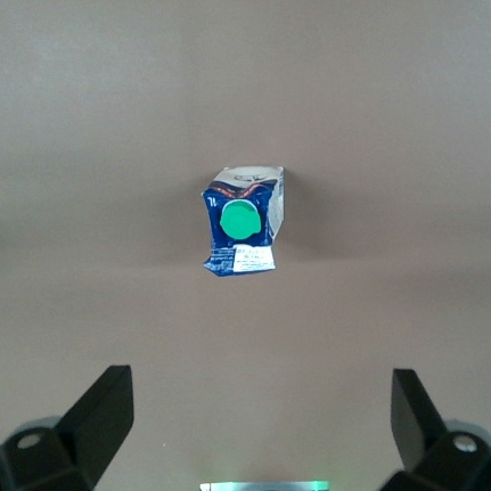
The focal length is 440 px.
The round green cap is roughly three centimetres across.
